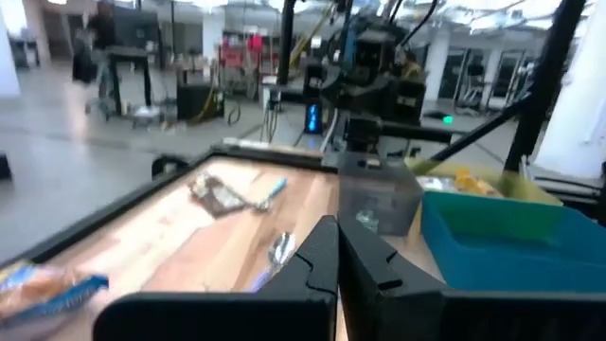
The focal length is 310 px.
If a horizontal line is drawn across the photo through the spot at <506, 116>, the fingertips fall below it.
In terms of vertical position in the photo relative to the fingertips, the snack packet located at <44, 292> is further down.
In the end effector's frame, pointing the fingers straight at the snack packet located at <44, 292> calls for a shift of 243 mm to the left and 136 mm down.
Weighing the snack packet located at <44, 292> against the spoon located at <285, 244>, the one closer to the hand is the snack packet.
